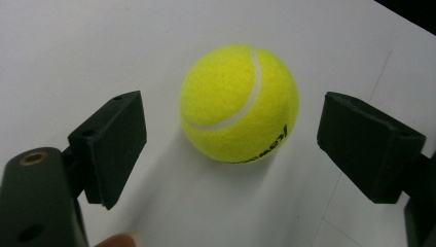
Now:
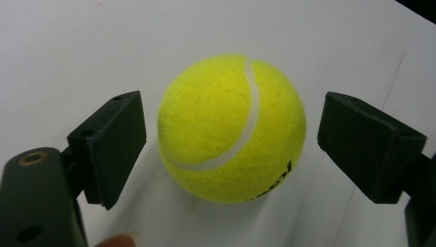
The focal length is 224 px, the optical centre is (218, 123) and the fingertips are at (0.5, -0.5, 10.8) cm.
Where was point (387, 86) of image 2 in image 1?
[374, 81]
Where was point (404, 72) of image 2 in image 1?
[390, 68]
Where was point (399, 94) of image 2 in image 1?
[385, 87]
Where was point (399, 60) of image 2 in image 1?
[386, 57]
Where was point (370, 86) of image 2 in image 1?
[359, 80]
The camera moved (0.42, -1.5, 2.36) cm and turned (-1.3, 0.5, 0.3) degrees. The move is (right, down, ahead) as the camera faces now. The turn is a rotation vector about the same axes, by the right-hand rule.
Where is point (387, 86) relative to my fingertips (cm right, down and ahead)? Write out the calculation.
In image 1: (374, 81)
Lens distortion: small
With the camera's turn undone = (374, 81) rotated by (1.3, -0.5, -0.3) degrees = (372, 75)
Shift in x = 372 − 387 = -15 px
Pixels from centre = 372 − 218 = 154 px
Depth = (focal length × move right − pixels from centre × move ahead) ÷ shift = (224 × 0.42 − 154 × 2.36) ÷ (-15) = (94.08 − 363.44) ÷ (-15) = -269.36 ÷ (-15) = 18.0 cm
Right of the camera ≈ 13.8 cm
Down from the camera ≈ -3.0 cm
From the fingertips = (right, down, depth) − fingertips = (13.8, -3.0, 18.0) − (0.5, -0.5, 10.8) = (13.3, -2.5, 7.2) cm
Between the fingers? no
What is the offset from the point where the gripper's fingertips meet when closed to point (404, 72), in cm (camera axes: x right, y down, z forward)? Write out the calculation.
In image 1: (390, 68)
Lens distortion: small
With the camera's turn undone = (390, 68) rotated by (1.3, -0.5, -0.3) degrees = (388, 62)
Shift in x = 388 − 404 = -16 px
Pixels from centre = 388 − 218 = 170 px
Depth = (focal length × move right − pixels from centre × move ahead) ÷ shift = (224 × 0.42 − 170 × 2.36) ÷ (-16) = (94.08 − 401.2) ÷ (-16) = -307.12 ÷ (-16) = 19.2 cm
Right of the camera ≈ 16.2 cm
Down from the camera ≈ -4.4 cm
From the fingertips = (right, down, depth) − fingertips = (16.2, -4.4, 19.2) − (0.5, -0.5, 10.8) = (15.7, -3.9, 8.4) cm
Between the fingers? no
